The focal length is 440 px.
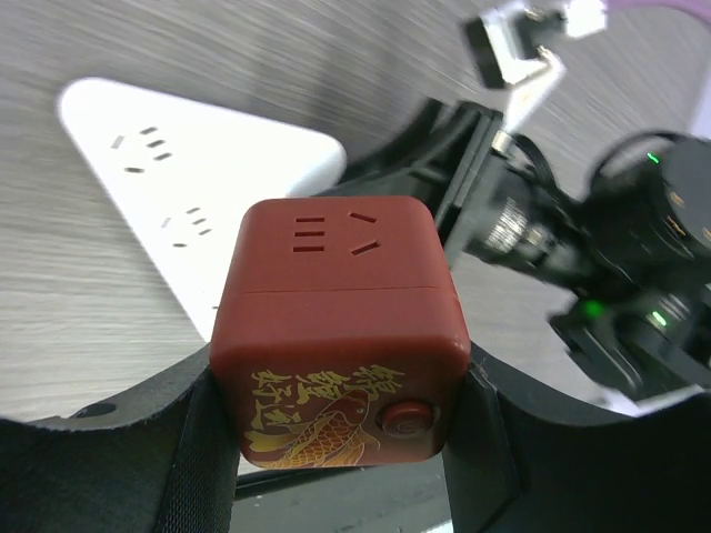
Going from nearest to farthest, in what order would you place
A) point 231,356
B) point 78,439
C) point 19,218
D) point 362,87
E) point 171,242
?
point 78,439 → point 231,356 → point 19,218 → point 171,242 → point 362,87

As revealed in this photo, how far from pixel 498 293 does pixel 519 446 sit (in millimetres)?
427

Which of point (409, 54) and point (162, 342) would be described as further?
point (409, 54)

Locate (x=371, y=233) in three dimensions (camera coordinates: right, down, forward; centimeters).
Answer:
(0.4, -0.9, 10.9)

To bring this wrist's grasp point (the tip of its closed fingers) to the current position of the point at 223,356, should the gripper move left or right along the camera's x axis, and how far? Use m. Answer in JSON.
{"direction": "left", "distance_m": 0.023}

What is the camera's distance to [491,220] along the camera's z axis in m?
0.242

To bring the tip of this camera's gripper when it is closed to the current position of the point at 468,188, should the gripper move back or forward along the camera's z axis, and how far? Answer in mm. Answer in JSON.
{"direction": "forward", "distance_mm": 71}

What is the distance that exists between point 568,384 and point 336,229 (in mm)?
662

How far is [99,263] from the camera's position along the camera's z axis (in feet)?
0.747

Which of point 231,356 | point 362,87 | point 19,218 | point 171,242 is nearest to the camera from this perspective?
point 231,356

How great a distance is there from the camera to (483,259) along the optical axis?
10.57 inches

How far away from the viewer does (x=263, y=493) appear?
0.336 metres

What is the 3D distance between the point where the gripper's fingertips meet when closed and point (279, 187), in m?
0.157

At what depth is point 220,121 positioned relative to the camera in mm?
248

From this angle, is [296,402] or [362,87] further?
[362,87]

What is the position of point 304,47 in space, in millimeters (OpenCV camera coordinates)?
(-32, -137, 267)

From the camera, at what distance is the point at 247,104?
0.835ft

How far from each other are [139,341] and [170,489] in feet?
0.677

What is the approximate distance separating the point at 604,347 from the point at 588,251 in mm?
58

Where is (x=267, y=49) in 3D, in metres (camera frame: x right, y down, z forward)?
(-0.052, -0.129, 0.254)

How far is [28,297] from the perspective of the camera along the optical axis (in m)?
0.212

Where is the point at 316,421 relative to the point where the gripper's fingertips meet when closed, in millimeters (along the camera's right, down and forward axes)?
(-6, 16, -51)

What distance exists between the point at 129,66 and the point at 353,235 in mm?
179

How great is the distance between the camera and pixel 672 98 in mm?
636

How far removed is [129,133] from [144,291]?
0.085m

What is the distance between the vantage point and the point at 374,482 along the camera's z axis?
418 millimetres

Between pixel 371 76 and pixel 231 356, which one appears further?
pixel 371 76
